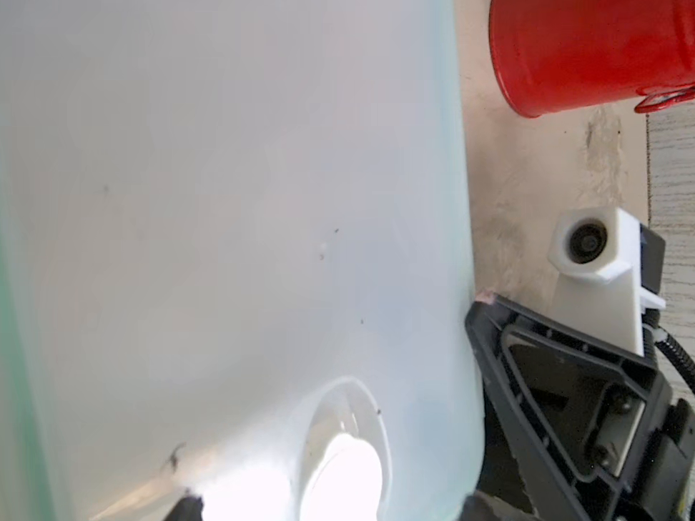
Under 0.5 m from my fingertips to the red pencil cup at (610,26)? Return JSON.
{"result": true}
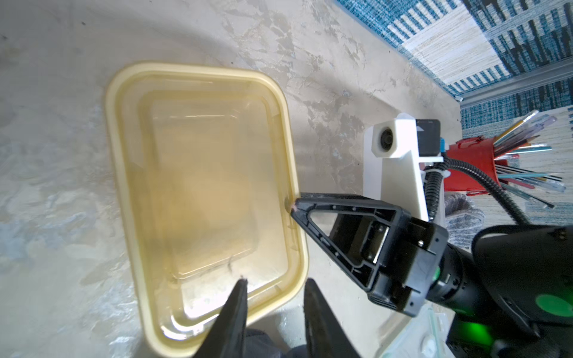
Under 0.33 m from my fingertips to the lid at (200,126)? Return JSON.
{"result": true}
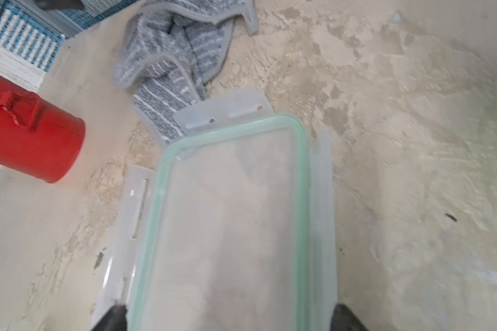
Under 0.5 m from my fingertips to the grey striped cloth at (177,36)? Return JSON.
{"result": true}
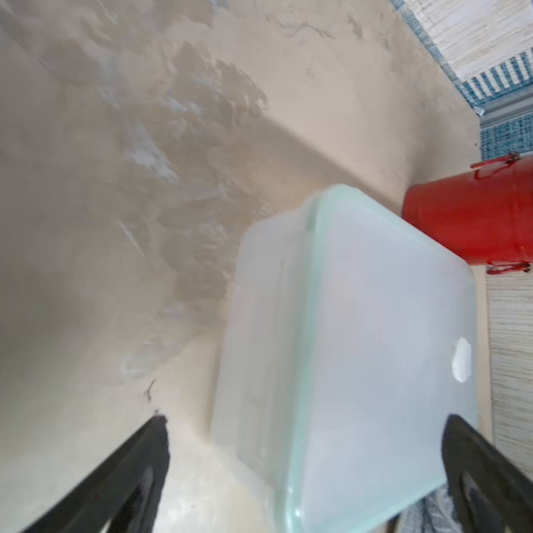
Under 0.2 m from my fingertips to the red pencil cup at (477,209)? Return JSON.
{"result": false}
